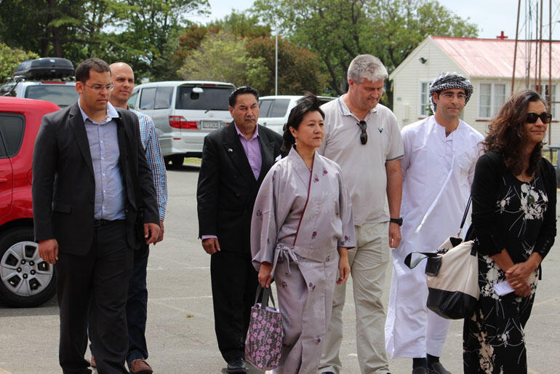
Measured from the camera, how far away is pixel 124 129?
5.22 metres

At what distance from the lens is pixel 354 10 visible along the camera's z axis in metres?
61.0

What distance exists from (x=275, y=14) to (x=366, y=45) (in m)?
7.59

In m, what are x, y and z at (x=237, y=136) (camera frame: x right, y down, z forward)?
(-0.32, -0.38, 6.11)

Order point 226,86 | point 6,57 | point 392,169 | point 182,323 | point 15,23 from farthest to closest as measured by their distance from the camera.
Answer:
point 15,23
point 6,57
point 226,86
point 182,323
point 392,169

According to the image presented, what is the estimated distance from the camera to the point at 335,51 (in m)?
62.8

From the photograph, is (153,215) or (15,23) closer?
(153,215)

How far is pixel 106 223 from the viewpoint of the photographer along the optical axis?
5090mm

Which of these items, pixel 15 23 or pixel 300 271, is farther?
pixel 15 23

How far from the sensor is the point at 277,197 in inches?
195

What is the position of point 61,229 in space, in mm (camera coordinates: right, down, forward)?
(-1345, 262, 5012)

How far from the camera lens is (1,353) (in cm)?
618

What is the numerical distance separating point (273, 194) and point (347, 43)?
58.5 m

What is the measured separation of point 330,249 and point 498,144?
3.97ft

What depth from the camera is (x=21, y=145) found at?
25.7 feet

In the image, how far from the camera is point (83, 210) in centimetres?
498

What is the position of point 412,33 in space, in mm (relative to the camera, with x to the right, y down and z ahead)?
(9779, -11395, 60312)

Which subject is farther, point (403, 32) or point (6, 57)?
point (403, 32)

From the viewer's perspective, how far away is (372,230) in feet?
18.7

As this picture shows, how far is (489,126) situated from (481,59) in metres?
40.5

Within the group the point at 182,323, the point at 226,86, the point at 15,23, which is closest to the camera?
the point at 182,323

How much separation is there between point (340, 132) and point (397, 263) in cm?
111

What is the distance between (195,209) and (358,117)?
9399 millimetres
